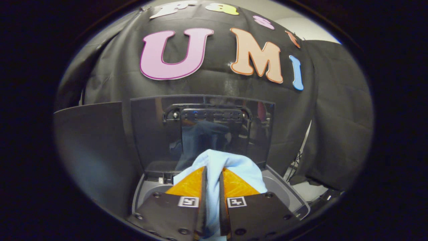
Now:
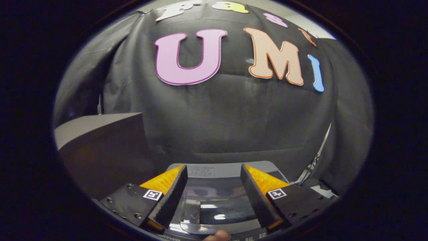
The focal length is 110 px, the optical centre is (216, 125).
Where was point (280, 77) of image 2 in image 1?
[260, 74]
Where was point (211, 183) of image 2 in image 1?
hidden
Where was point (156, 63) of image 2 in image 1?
[141, 58]
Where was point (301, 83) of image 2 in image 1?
[280, 81]
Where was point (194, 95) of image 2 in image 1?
[174, 90]
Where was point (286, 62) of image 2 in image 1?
[267, 61]
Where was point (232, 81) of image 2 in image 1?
[213, 77]
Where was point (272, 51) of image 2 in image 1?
[254, 50]
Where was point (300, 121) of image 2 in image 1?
[280, 118]
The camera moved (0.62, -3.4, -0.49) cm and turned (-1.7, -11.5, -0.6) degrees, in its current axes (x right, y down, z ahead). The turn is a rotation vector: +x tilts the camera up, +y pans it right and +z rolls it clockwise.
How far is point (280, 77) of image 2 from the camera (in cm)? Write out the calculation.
Same point in image 1: (260, 74)
Lens distortion: too large to triangulate
Estimated depth ≈ 35.2 cm
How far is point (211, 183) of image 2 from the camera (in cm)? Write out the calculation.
Same point in image 1: hidden, so can't triangulate
Estimated depth ≈ 26.0 cm
